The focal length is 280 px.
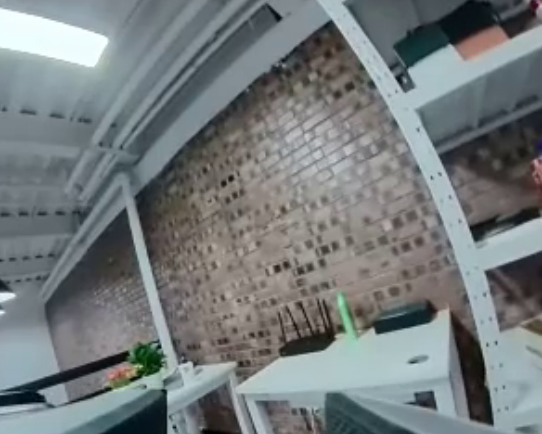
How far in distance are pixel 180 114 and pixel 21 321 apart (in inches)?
223.35

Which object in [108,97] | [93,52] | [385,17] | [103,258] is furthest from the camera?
[103,258]

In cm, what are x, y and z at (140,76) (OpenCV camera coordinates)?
(-77.5, -87.4, 155.0)

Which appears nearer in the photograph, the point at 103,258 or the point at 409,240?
the point at 409,240

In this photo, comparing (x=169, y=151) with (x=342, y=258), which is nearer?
(x=342, y=258)

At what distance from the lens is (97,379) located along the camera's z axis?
3.270m

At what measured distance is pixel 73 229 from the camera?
10.876ft

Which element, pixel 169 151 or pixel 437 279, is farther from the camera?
pixel 169 151

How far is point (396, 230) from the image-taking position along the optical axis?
4.166 ft

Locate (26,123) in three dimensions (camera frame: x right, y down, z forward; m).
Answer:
(-1.847, -0.784, 1.703)

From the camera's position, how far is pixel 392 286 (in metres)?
1.263

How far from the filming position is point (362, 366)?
859mm

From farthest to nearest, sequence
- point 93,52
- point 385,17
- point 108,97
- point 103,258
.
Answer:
point 103,258 → point 108,97 → point 93,52 → point 385,17

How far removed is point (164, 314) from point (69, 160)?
1.800m

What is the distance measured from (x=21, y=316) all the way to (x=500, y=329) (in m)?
7.111

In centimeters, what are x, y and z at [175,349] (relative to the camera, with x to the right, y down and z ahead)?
(-82.0, 114.2, 218.1)

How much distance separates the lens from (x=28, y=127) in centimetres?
171.0

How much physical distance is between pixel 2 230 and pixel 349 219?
12.404 feet

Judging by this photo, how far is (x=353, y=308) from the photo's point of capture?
1.364m

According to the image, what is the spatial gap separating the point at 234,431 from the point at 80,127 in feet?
9.199

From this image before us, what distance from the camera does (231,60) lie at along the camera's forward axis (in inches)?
71.85

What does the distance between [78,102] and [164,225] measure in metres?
1.243

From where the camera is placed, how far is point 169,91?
1.784 meters
